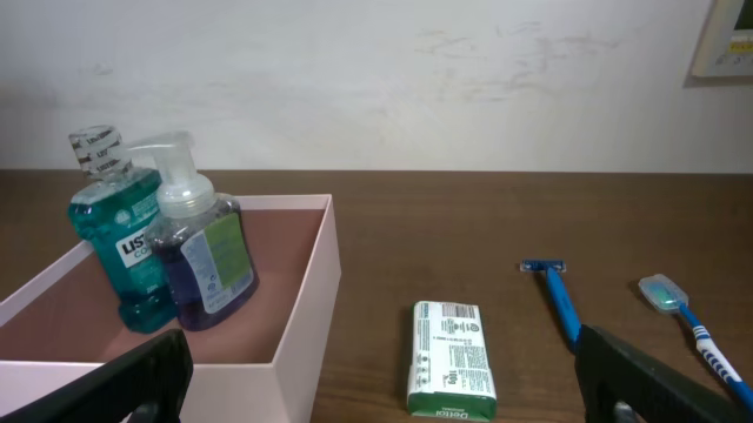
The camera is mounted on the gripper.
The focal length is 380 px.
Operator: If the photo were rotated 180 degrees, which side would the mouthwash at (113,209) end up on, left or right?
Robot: right
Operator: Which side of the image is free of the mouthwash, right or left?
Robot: right
